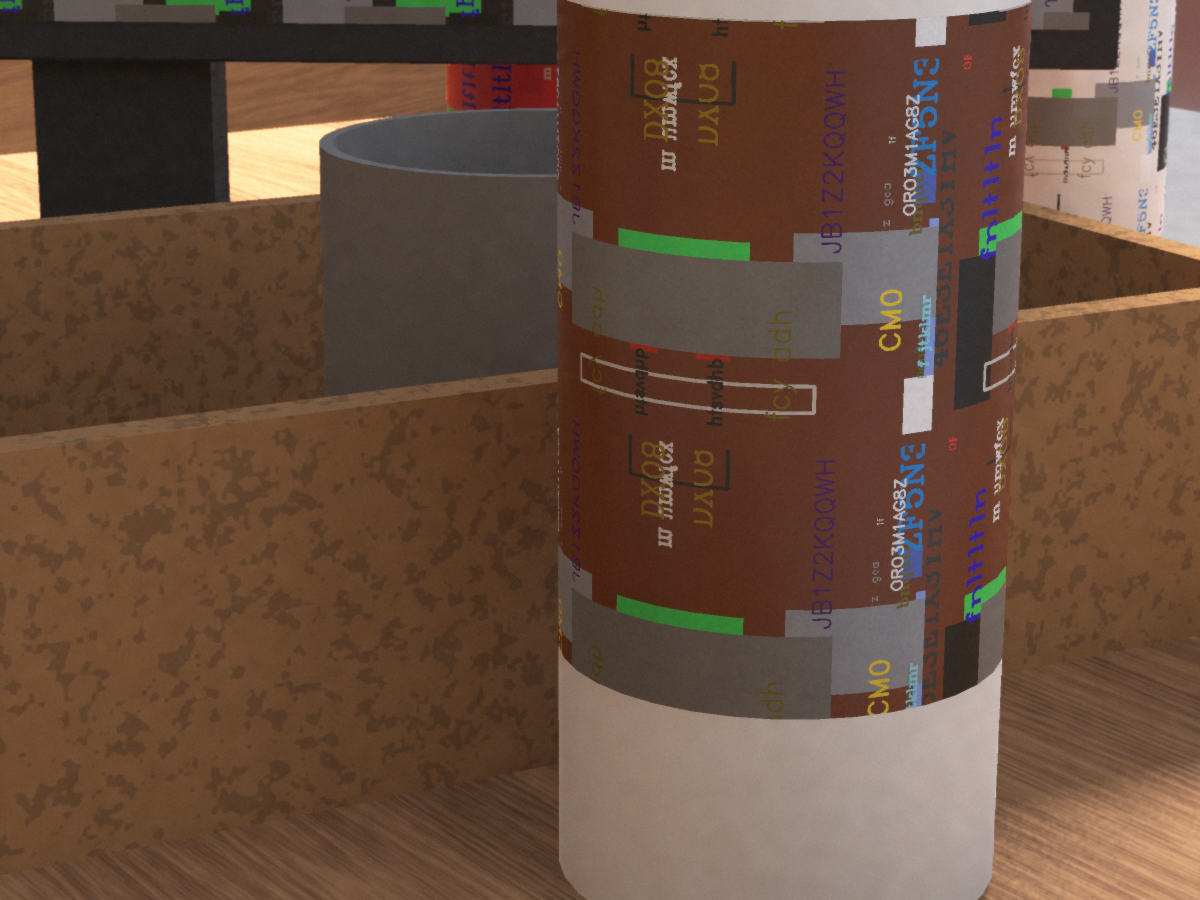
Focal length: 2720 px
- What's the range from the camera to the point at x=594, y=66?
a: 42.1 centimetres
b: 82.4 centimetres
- a
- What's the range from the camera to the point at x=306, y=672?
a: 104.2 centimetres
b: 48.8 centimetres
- b
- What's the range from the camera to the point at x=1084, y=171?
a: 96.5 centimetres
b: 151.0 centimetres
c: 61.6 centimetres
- a
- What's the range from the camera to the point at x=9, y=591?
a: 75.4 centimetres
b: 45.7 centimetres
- b
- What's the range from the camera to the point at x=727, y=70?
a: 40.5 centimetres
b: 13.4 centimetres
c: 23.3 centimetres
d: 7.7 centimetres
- a
